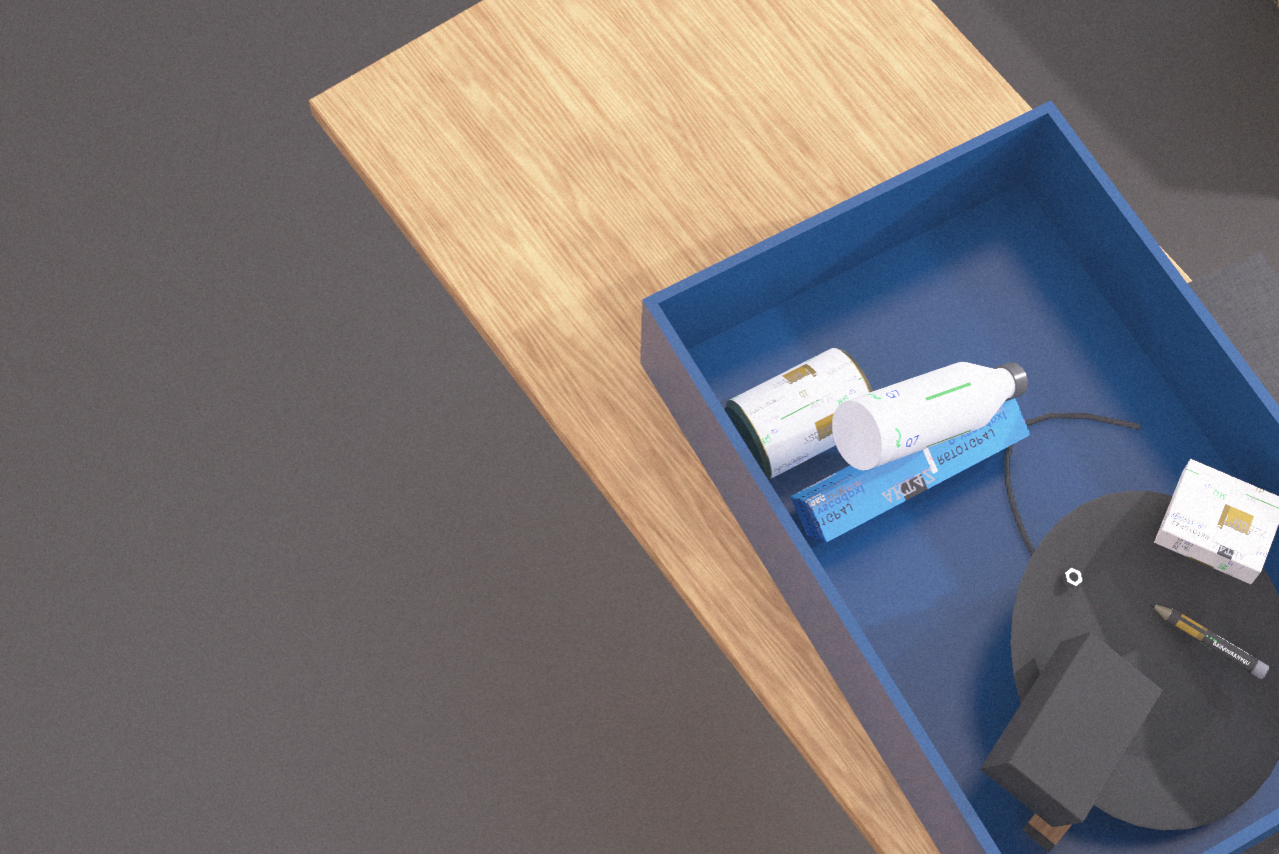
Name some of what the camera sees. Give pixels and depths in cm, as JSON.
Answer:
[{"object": "nut", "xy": [1075, 575], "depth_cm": 159.3}]

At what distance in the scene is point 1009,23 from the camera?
2.895m

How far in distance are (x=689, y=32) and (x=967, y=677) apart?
0.666m

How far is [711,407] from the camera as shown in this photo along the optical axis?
1606 millimetres

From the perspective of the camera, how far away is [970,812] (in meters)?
1.476

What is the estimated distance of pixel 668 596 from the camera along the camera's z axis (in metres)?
2.537

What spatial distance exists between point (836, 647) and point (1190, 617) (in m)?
0.297

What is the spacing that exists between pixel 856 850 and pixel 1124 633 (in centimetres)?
87.9

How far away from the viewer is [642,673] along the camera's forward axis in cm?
249.6

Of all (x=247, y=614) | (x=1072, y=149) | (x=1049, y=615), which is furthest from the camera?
(x=247, y=614)

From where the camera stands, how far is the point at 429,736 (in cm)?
246.0

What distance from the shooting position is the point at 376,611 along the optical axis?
252.4 centimetres

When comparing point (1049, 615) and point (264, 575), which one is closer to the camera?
point (1049, 615)

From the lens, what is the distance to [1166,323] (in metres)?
1.700

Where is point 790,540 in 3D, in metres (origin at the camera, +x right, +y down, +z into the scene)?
(0.117, 0.088, 1.564)

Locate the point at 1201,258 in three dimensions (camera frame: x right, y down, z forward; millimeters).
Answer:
(764, -229, 2743)

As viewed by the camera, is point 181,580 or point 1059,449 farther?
point 181,580

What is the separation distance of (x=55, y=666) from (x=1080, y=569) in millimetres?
1401
